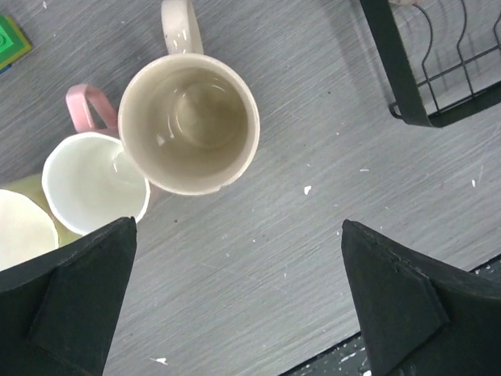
The fingertips would draw even with the dish rack at (473, 44) after a forward move of 23.6 cm.
The left/right gap between the gripper fingers and the dish rack at (473, 44) measures 22.6 cm right.
